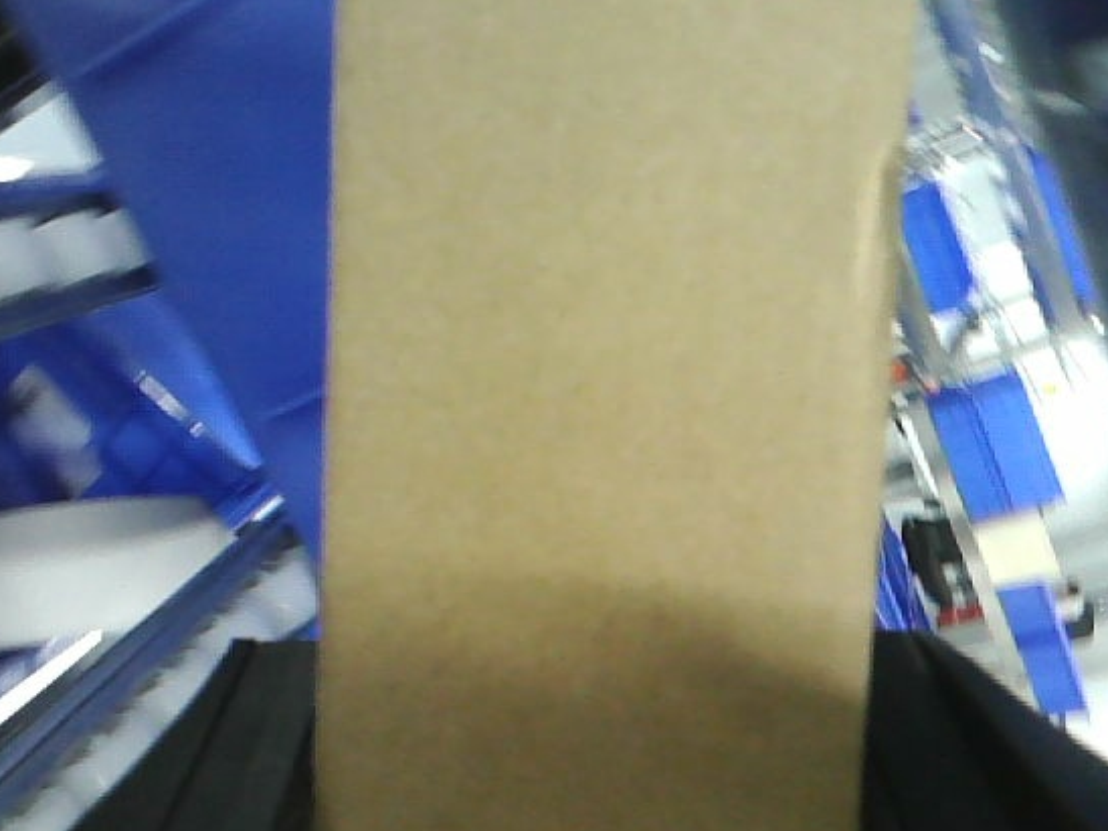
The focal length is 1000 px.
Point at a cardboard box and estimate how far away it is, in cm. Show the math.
Position in the image: (611, 443)
Opposite edges: (330, 454), (880, 470)
Size in the image = √((880 − 330)² + (470 − 454)²) = 550 px
Physical size ≈ 4.8 cm
Depth = focal length × physical size ÷ size in the image = 1000 × 4.8 ÷ 550 = 8.7 cm
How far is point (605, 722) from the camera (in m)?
0.087
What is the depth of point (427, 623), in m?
0.089
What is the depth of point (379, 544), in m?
0.089
